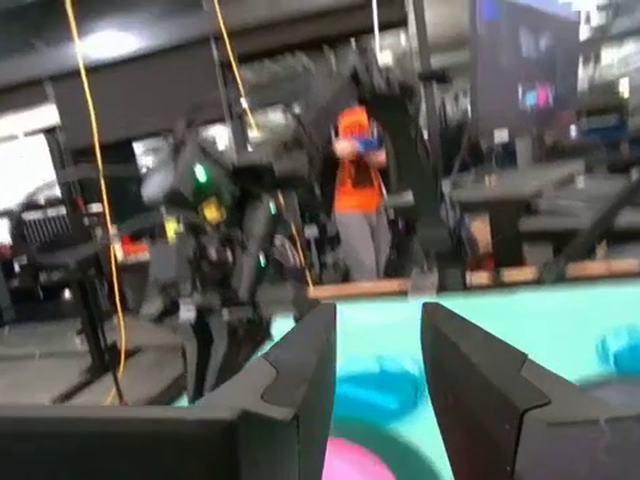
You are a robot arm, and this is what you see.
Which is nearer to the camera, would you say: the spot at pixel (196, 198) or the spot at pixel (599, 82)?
the spot at pixel (196, 198)

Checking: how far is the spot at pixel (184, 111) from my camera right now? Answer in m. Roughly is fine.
3.1m

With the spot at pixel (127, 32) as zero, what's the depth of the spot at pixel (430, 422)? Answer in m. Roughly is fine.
-2.6m

